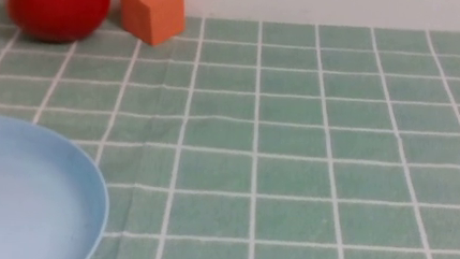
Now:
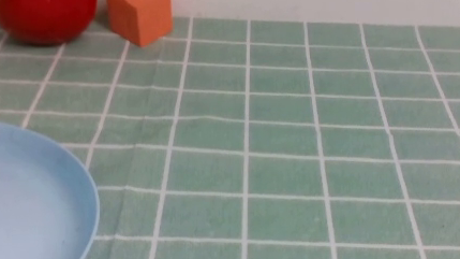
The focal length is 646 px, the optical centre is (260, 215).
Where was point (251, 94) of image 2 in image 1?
[261, 94]
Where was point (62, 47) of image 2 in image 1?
[74, 45]
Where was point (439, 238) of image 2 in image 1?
[446, 241]
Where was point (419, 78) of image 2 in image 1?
[430, 83]
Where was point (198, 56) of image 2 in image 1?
[210, 56]
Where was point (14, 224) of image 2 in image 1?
[23, 219]
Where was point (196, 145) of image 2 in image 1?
[205, 145]
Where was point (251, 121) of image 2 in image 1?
[261, 122]
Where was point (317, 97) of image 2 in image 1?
[327, 99]
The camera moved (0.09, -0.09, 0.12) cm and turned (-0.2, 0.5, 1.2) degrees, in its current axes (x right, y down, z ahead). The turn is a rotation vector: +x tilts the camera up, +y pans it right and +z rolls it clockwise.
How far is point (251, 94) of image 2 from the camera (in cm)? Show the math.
In image 1: (261, 94)
Lens distortion: small
Without the rotation = (261, 94) rotated by (0.2, -0.5, -1.2) degrees = (253, 92)
Disparity in x = 253 - 251 = 2 px, too small to triangulate
Depth by eye ≈ 49.0 cm
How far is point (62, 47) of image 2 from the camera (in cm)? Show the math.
In image 1: (74, 45)
Lens distortion: small
Without the rotation = (74, 45) rotated by (0.2, -0.5, -1.2) degrees = (64, 46)
Disparity in x = 64 - 62 = 2 px, too small to triangulate
Depth by eye ≈ 52.7 cm
